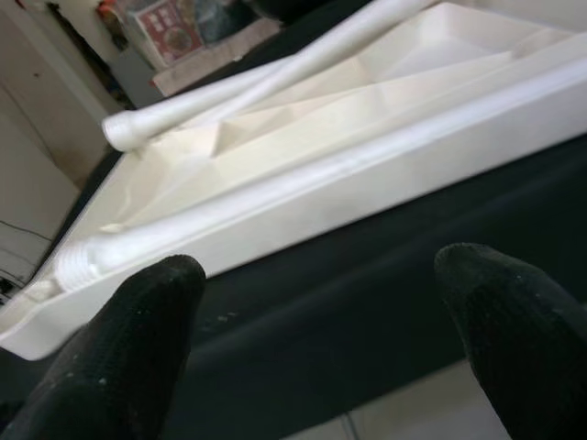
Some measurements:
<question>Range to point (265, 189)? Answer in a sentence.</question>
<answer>The depth is 21.5 cm.</answer>
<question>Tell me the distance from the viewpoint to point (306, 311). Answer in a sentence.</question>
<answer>Its depth is about 18.5 cm.</answer>
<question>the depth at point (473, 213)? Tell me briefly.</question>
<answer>Depth: 19.2 cm.</answer>
